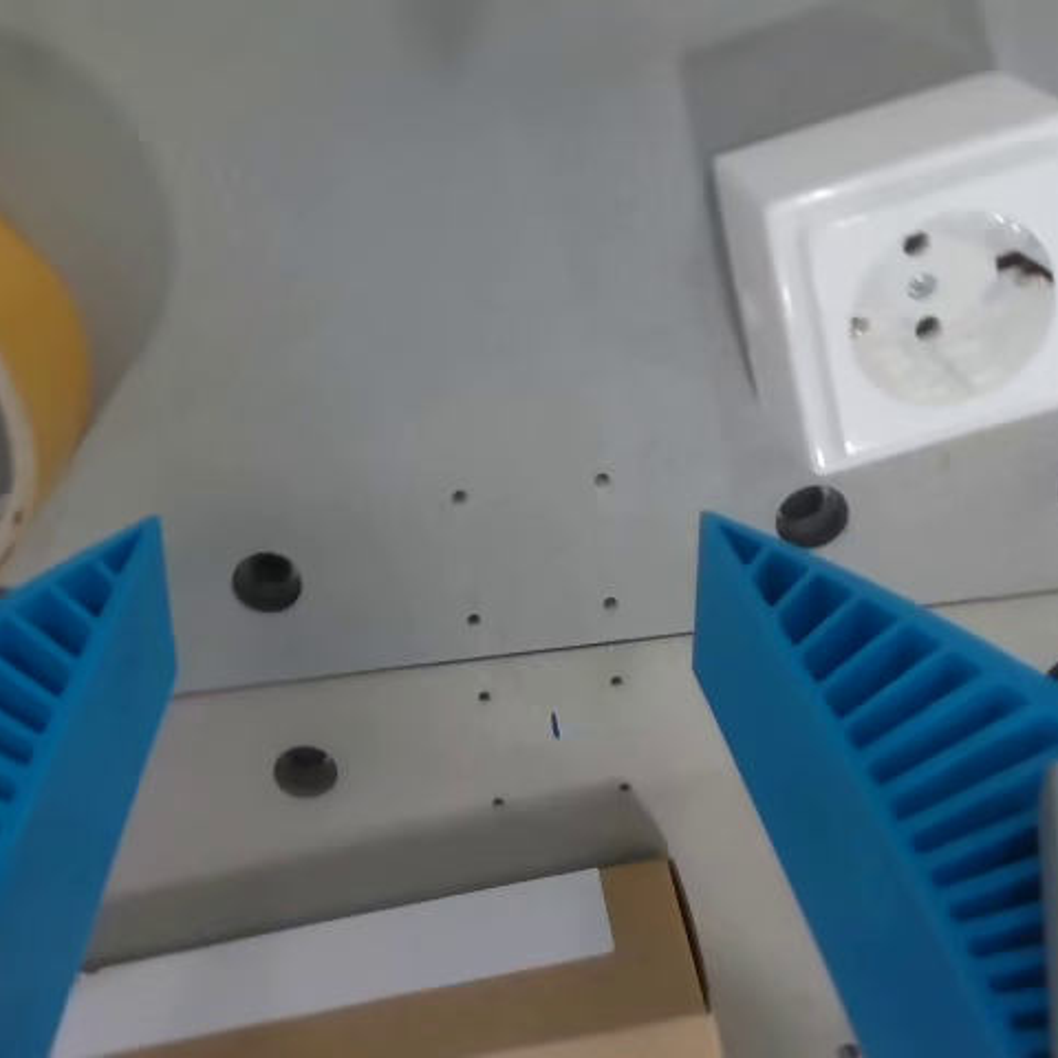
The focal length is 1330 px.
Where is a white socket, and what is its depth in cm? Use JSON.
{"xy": [913, 252], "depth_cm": 27.7}
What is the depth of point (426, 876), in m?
0.391
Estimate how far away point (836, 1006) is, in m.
0.418
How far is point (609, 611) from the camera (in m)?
0.352
